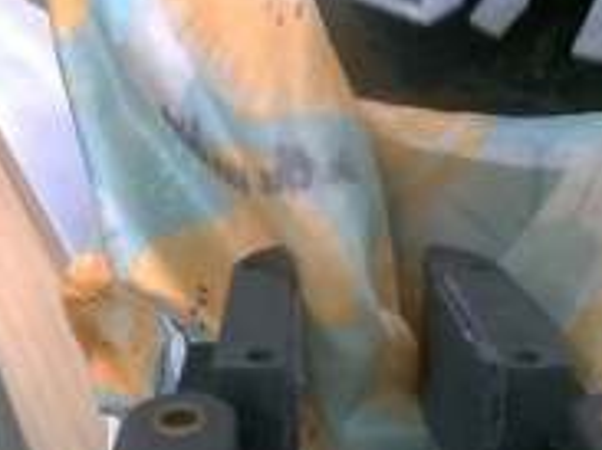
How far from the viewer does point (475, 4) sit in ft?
0.383

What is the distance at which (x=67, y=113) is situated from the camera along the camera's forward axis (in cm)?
30.1

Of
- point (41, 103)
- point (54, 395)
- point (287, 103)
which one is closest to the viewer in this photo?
point (287, 103)

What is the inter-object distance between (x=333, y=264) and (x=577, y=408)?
3.5cm

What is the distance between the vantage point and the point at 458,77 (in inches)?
4.85

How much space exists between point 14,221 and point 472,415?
231 mm

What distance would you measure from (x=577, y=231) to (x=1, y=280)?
21.6cm

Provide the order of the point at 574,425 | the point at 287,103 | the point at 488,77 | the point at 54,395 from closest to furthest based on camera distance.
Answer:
the point at 574,425 → the point at 287,103 → the point at 488,77 → the point at 54,395

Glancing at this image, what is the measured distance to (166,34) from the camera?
0.107 meters

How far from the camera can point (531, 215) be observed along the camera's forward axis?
9.6 centimetres

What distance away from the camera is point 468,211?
102 mm

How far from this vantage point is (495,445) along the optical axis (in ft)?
0.247

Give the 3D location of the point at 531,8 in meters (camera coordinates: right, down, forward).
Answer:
(0.036, -0.034, 0.115)

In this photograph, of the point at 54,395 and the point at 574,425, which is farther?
the point at 54,395

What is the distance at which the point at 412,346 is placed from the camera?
10.1cm

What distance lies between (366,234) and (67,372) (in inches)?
6.17

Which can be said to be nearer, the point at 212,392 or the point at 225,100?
the point at 212,392

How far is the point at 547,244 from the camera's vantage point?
0.093 m

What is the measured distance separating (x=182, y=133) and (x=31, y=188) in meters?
0.190

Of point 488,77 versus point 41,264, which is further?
point 41,264

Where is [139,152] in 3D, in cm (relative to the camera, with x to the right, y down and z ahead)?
(-2.9, -1.3, 12.9)

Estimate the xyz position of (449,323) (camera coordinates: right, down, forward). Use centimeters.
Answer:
(1.8, 1.2, 8.8)

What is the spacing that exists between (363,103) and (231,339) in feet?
0.173
